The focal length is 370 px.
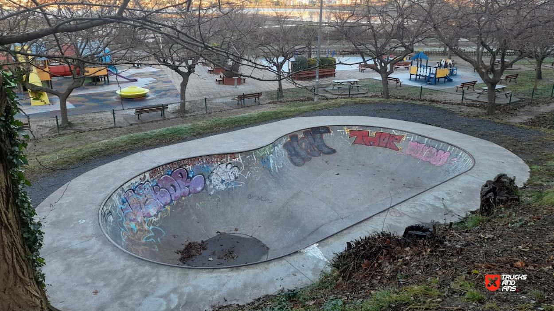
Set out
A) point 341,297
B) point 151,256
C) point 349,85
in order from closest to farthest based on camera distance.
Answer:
point 341,297, point 151,256, point 349,85

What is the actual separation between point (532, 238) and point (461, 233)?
4.63 ft

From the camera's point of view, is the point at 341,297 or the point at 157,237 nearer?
the point at 341,297

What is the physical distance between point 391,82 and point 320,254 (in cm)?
2733

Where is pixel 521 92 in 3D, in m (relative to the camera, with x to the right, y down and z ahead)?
(17.85, -4.63, 27.31)

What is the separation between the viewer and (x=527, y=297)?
5082 mm

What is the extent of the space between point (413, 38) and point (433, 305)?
440cm

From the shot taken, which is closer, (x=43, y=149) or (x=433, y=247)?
(x=433, y=247)

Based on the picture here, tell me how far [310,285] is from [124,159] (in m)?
9.14

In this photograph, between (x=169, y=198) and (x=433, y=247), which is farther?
(x=169, y=198)

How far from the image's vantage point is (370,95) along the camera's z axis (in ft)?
88.9

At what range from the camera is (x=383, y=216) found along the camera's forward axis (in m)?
10.1

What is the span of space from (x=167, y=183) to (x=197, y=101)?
575 inches

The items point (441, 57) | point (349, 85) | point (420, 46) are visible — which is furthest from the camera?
point (420, 46)

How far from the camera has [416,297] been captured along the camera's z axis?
5.54 m

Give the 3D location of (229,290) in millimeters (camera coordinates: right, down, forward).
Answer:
(-901, 2588, 7137)

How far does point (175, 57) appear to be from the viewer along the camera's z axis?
27.2 meters

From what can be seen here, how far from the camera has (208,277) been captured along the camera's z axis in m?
7.52

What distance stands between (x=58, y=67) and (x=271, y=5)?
22.9m

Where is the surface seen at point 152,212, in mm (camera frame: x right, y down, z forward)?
(-3703, 1697, 11102)

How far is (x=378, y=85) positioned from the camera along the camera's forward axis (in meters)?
31.4

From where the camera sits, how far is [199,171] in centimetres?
1298

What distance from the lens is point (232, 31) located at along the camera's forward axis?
1138 cm
